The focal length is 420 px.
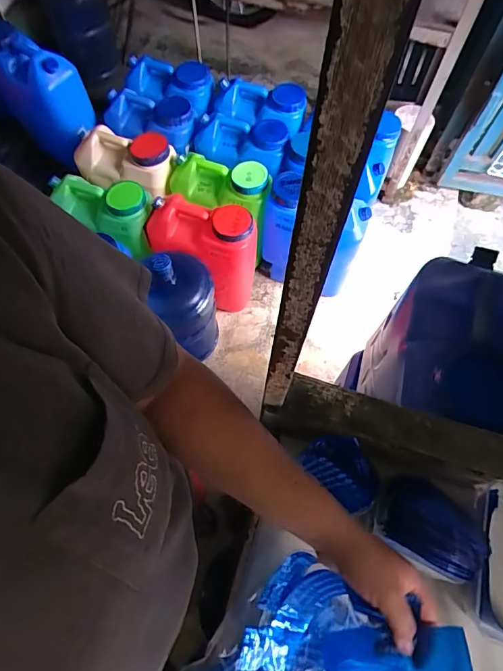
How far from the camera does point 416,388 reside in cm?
64.2

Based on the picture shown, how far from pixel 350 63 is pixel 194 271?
41.34 inches

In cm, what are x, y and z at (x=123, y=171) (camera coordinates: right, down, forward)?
(-39.9, -50.9, 131.2)

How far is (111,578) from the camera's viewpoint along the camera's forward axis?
0.237 meters

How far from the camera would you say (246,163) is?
1285 mm

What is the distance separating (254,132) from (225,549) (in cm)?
127.0

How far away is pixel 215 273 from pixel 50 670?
3.676ft

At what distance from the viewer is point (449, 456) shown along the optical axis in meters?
0.498

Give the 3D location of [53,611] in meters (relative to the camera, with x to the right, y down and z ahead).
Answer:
(-0.099, 0.138, 0.208)

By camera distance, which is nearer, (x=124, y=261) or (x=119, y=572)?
(x=119, y=572)

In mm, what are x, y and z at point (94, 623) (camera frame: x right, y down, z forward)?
(-86, 159, 229)

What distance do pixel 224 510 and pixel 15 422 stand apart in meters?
1.109

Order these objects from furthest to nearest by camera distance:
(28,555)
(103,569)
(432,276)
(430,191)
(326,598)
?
(430,191) > (432,276) > (326,598) > (103,569) > (28,555)

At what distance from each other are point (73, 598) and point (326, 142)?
25.1 cm

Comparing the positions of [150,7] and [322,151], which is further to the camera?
[150,7]

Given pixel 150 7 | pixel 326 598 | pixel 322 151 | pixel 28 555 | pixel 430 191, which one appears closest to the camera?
pixel 322 151

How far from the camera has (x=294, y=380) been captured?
21.14 inches

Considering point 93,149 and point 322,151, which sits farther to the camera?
point 93,149

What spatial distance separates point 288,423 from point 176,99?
52.75 inches

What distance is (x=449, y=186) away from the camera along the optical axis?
1794 mm

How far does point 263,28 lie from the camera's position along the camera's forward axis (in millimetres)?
2095

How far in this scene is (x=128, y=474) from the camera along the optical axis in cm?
24.6

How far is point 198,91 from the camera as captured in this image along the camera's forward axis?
1440 millimetres
